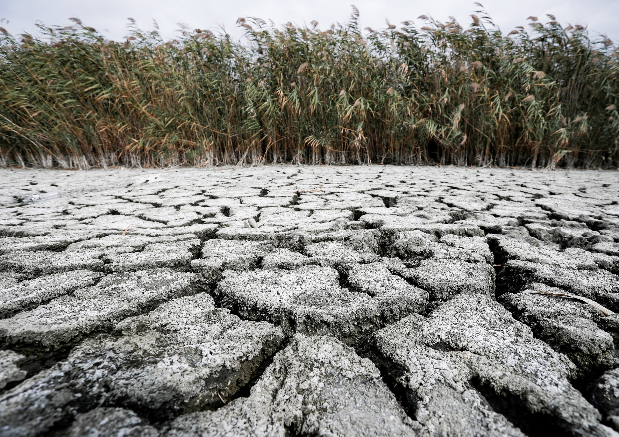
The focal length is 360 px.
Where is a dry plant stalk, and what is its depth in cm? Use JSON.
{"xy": [581, 298], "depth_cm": 67.9}
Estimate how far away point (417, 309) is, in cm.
67.2
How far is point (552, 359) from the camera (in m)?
0.55
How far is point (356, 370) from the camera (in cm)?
54.8
